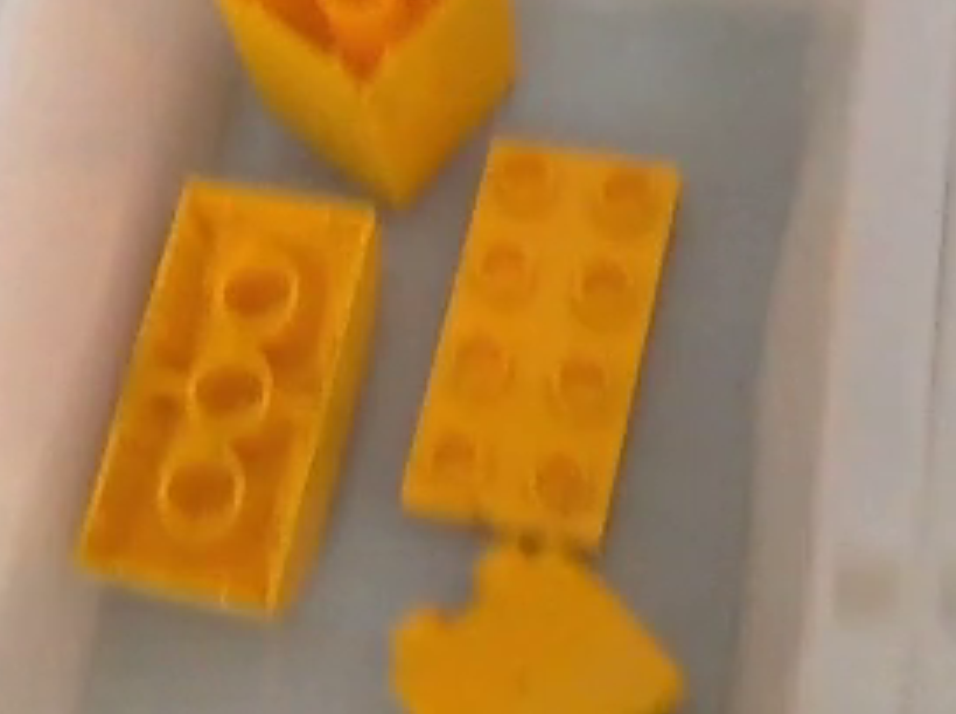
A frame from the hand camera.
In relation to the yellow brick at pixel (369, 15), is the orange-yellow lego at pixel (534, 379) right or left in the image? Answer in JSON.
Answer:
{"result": "right"}
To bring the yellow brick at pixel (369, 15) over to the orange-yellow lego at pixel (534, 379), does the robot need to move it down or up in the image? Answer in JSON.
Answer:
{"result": "down"}
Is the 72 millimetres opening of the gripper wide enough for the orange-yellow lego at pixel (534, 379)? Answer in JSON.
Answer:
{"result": true}
